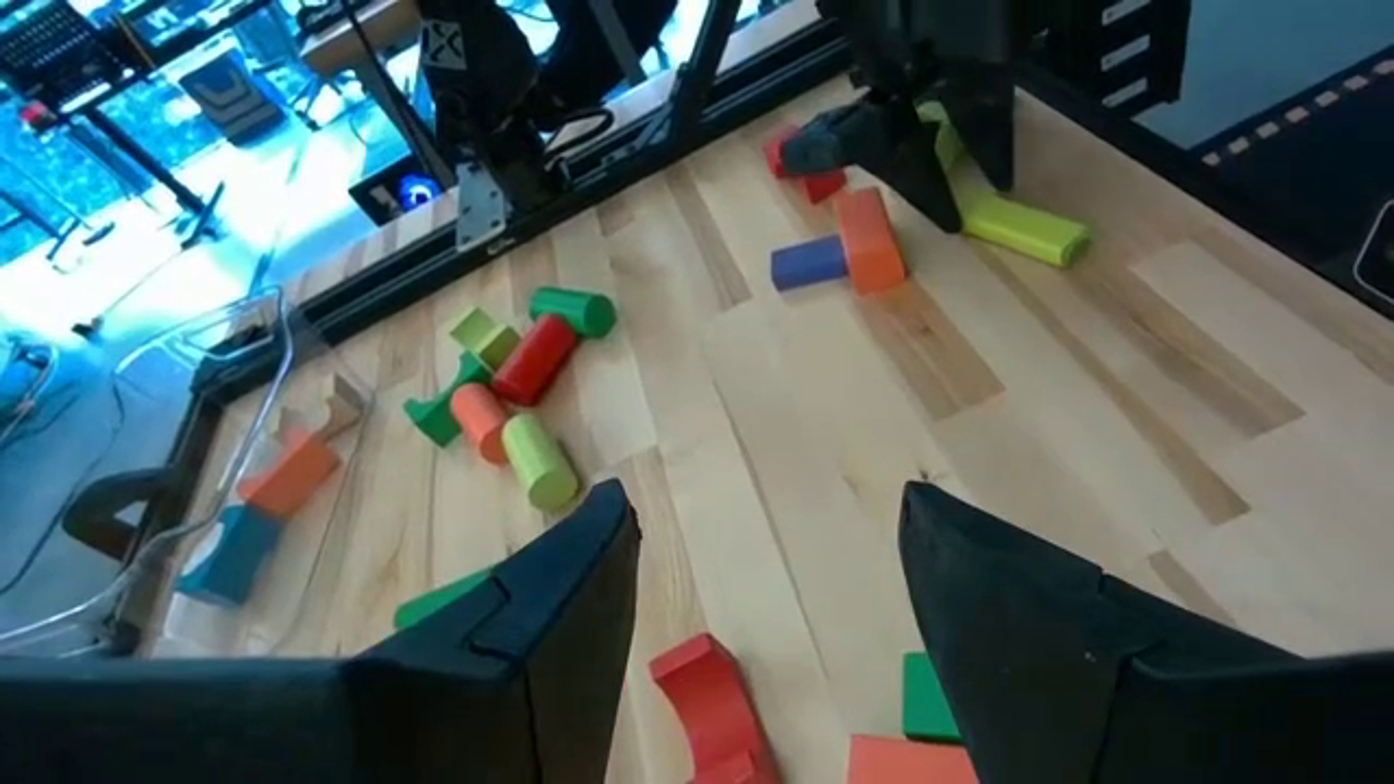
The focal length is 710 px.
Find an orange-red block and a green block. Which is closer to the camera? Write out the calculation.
Orange-red block: at (693, 671), depth ≈ 28.9 cm
Green block: at (926, 719), depth ≈ 25.3 cm
Comparison: 25.3 < 28.9
Answer: green block
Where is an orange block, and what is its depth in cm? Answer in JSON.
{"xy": [863, 225], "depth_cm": 41.4}
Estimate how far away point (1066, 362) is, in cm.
33.8
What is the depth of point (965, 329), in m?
0.38
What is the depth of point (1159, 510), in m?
0.28
